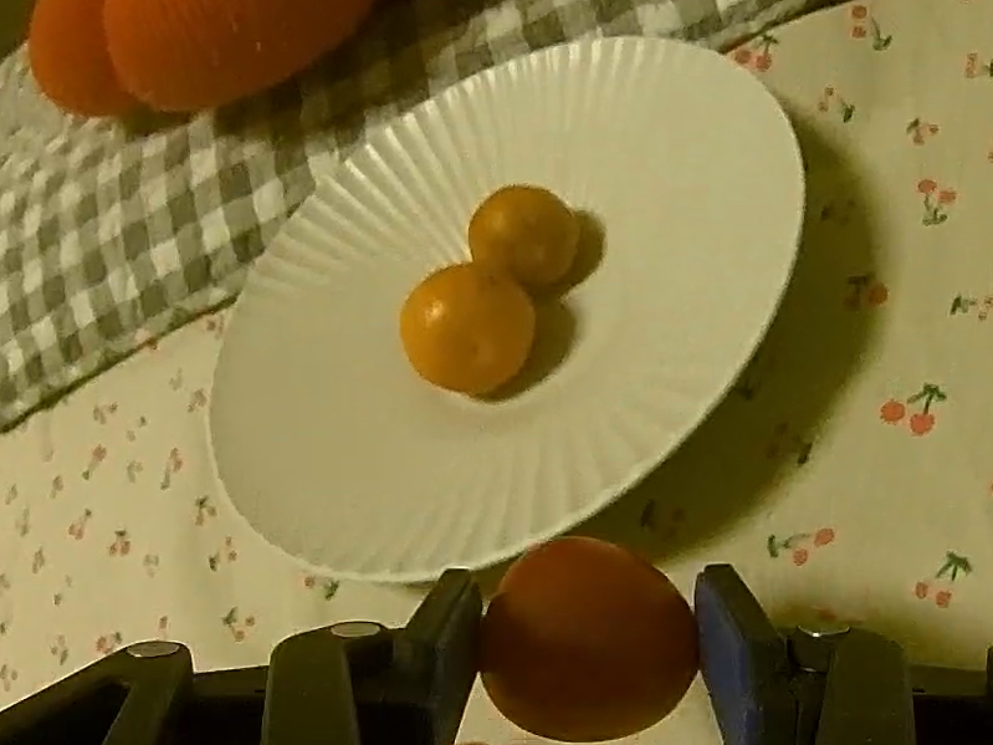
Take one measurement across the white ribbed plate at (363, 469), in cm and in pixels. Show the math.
True span: about 20.5 cm
Edges: (255, 528), (761, 83)
Apparent span = sqrt((761 - 255)^2 + (528 - 83)^2) = 674 px
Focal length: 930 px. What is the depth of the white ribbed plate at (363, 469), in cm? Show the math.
Distance from the camera = focal length * true span / apparent span = 930 * 20.5 / 674 = 28.3 cm
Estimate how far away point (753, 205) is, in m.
0.260
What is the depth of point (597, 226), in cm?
31.8
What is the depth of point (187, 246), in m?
0.397
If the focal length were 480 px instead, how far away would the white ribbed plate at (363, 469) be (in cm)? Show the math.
Distance from the camera = focal length * true span / apparent span = 480 * 20.5 / 674 = 14.6 cm
